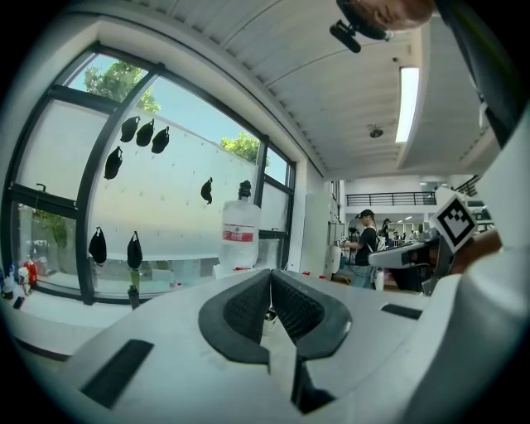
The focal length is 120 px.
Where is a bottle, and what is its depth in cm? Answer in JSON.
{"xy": [238, 255], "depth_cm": 73.1}
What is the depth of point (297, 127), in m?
1.866
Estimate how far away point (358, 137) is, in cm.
179.2
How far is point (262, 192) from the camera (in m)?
1.817
